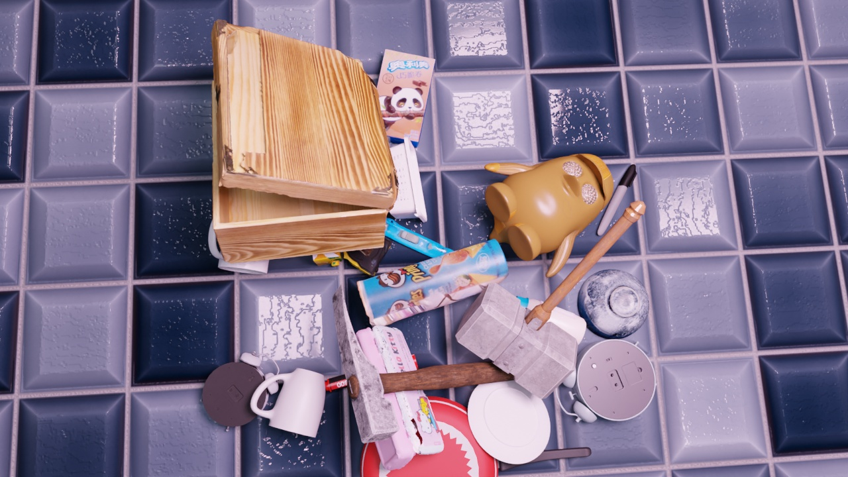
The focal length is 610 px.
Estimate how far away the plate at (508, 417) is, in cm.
92.1
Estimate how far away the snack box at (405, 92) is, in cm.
101.7
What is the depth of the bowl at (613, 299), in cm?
96.4
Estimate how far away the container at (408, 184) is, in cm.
97.4
